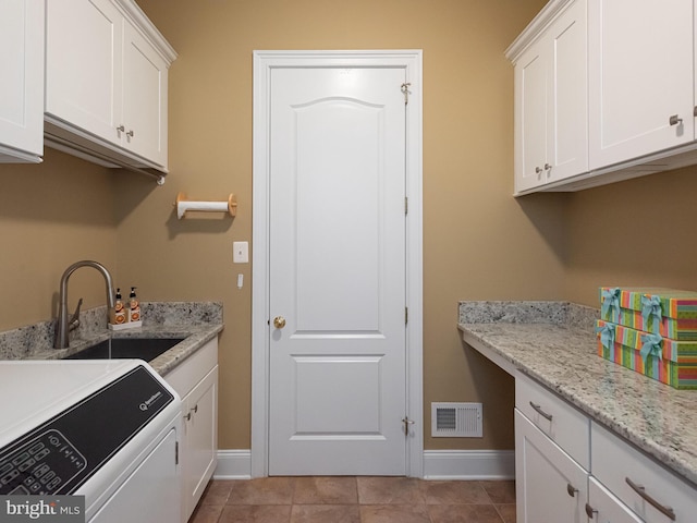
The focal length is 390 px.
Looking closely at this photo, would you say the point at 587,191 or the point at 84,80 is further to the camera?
the point at 587,191

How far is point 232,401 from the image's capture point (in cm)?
223

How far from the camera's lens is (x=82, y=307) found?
1.95 m

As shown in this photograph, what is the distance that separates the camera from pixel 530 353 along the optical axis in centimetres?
157

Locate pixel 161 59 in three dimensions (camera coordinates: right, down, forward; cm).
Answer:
(-100, -109, 211)

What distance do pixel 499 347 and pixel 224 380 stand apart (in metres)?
1.49

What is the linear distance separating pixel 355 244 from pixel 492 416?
127 cm

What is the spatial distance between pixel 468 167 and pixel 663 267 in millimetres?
1042

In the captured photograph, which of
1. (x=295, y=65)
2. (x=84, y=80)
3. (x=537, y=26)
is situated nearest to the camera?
(x=84, y=80)

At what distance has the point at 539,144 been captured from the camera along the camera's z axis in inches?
75.1

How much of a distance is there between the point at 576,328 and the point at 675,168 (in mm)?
917

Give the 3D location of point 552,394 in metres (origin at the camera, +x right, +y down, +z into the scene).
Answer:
(0.67, 0.44, 1.28)

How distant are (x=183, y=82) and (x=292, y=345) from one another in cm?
162

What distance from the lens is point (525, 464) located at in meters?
1.49

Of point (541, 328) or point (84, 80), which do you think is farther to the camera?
point (541, 328)

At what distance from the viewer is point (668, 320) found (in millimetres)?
1175

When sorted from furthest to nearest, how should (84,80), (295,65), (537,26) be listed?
(295,65), (537,26), (84,80)

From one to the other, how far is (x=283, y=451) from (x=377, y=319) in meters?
0.92

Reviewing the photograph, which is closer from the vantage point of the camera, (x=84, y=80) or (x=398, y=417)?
(x=84, y=80)

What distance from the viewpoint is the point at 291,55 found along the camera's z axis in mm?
2205

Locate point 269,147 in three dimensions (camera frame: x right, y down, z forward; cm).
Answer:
(-45, -64, 222)

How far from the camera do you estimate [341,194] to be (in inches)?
87.4

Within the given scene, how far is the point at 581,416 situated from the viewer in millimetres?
1127
